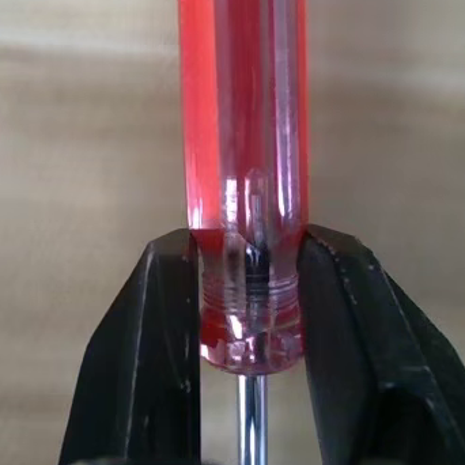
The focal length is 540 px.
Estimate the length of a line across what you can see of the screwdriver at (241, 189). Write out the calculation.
Real size ≈ 2.2 cm
Edges: (186, 190), (306, 188)
Size in pixels = √((306 − 186)² + (190 − 188)²) = 120 px
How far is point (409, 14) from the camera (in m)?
0.115
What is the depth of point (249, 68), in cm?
9.2
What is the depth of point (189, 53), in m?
0.096
